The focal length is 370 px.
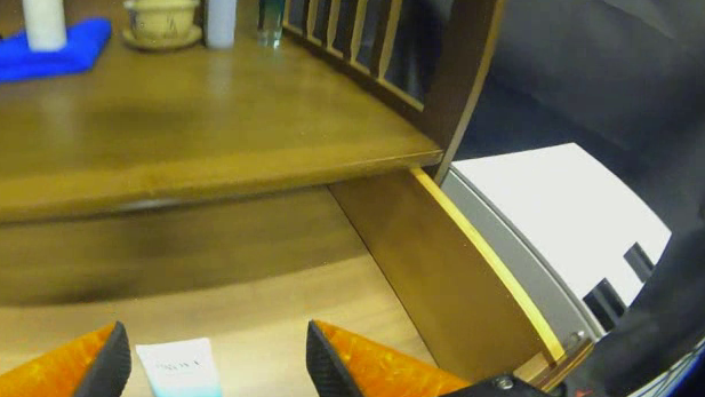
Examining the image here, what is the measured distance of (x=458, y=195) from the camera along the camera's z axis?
0.536m

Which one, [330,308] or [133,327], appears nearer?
[133,327]

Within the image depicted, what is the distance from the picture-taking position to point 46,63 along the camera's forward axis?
0.718 feet

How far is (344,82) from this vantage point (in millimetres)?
326

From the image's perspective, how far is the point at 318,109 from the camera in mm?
267

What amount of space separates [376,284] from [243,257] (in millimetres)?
109

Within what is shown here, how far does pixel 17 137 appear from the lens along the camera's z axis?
0.504 feet

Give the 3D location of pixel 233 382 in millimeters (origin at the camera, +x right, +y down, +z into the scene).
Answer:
(-63, 135, 203)

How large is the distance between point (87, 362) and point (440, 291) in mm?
219

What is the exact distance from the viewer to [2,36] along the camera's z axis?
0.835 ft

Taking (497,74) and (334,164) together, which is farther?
(497,74)

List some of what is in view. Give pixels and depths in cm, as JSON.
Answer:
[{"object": "blue cloth", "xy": [37, 63], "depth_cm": 21.4}, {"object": "countertop", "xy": [112, 141], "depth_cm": 17.6}, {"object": "lidded cup", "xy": [161, 15], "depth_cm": 27.9}]

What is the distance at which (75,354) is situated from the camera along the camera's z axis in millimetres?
92

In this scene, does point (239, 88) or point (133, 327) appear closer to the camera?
point (133, 327)

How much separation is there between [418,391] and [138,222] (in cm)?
26.6

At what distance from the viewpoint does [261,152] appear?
0.203 meters

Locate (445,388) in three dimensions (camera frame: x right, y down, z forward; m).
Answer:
(0.034, 0.063, 0.097)

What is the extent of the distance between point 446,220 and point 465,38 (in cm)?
13.3
